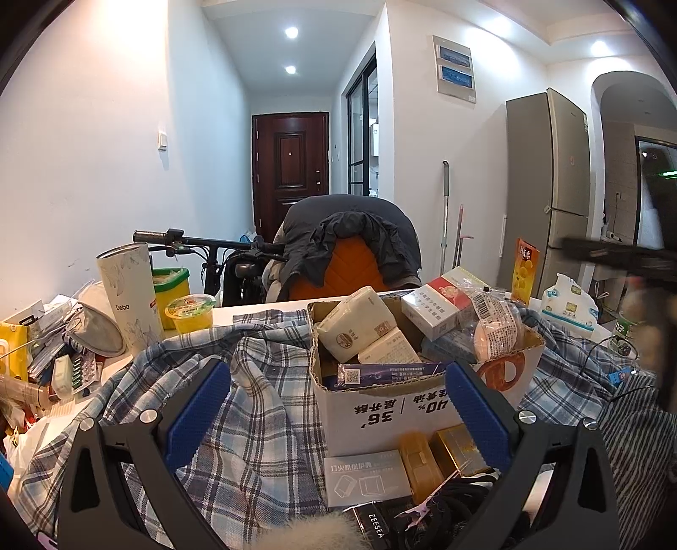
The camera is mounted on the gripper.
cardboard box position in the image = x=381, y=406
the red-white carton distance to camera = 246 mm
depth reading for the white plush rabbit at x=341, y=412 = white plush rabbit not found
